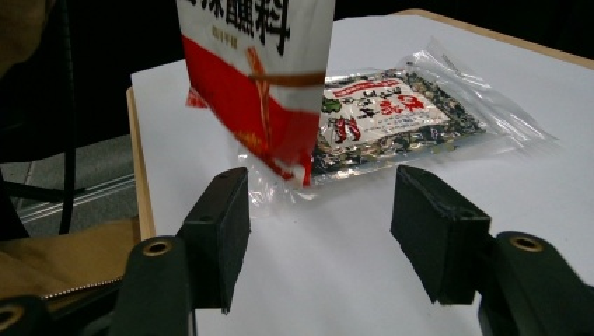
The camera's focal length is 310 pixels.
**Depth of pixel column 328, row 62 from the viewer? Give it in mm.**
About 439 mm.

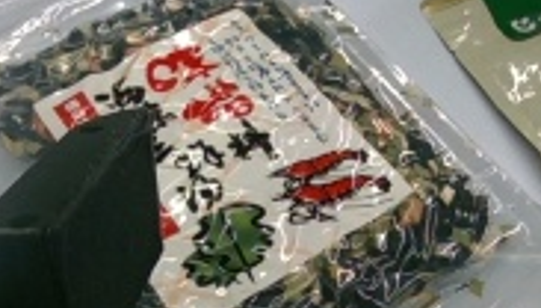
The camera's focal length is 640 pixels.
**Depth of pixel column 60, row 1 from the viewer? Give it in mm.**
About 301 mm.

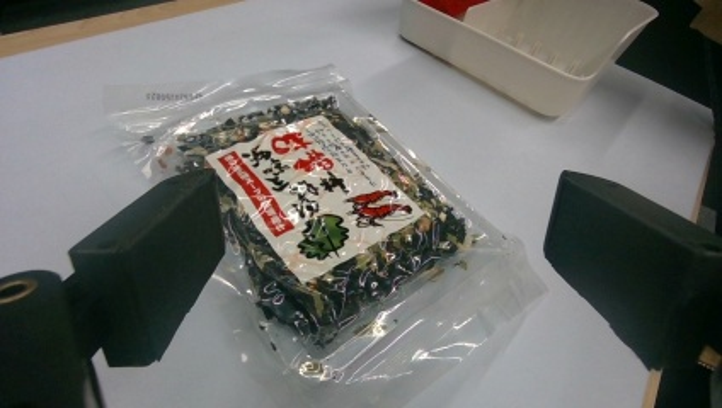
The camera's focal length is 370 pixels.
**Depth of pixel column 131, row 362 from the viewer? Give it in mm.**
About 64 mm.

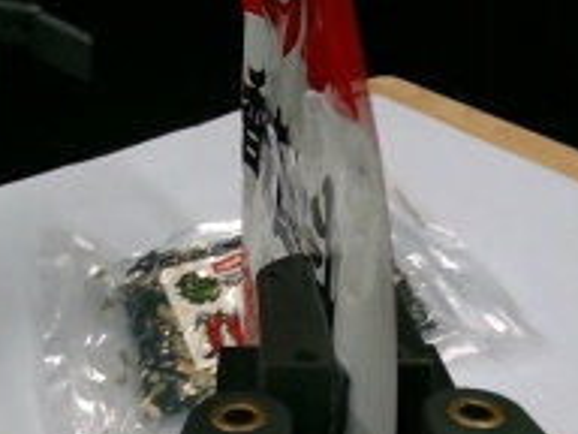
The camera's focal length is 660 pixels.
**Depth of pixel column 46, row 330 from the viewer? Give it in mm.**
About 397 mm.

